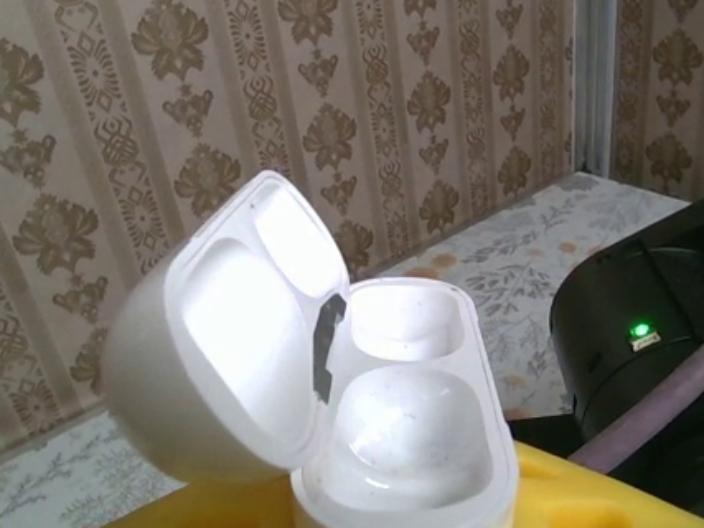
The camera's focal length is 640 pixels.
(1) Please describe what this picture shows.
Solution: The picture shows an open, empty white case with two recesses in front of yellow gripper fingers, with a black device bearing a green light at the right and patterned wallpaper behind.
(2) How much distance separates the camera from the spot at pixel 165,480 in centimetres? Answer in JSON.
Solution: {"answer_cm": 51.4}
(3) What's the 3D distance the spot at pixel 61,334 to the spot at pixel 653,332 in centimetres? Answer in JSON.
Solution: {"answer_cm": 55.4}
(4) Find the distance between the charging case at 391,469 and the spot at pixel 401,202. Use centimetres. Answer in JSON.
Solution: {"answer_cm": 72.4}
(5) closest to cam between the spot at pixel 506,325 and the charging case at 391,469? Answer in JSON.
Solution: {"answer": "charging case at 391,469"}
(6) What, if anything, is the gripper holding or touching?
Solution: The gripper appears to be holding an open white case.
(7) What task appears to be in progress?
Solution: Handling a small hinged case.
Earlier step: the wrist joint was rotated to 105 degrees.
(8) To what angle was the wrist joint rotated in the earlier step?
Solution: The wrist joint was rotated to 105 degrees.
